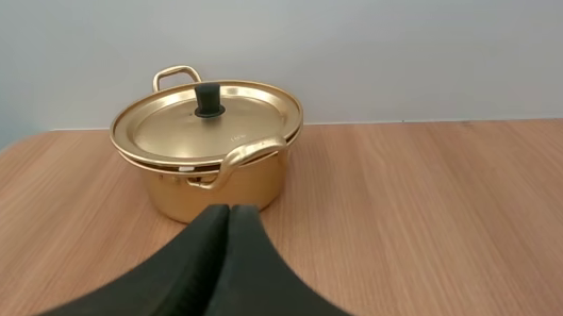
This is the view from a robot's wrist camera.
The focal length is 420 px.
Question: Before the grasp: does the pot at (x=209, y=144) fit within a 370 mm grip aperture? (Y/N)
Answer: Y

Question: I'd like the distance from the camera to the lid at (x=187, y=123).
Answer: 356 mm

